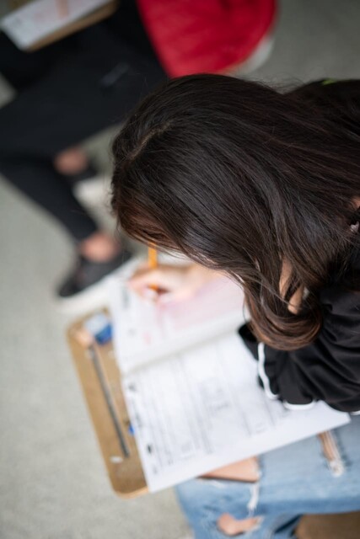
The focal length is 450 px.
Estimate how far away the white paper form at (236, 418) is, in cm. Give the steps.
Edge pixels: (146, 485), (347, 414)
Real span ≈ 33.4 cm
Span in the image = √((347 - 146)² + (485 - 414)²) = 213 px
Distance = focal length × real span / span in the image = 450 × 33.4 / 213 = 70.6 cm
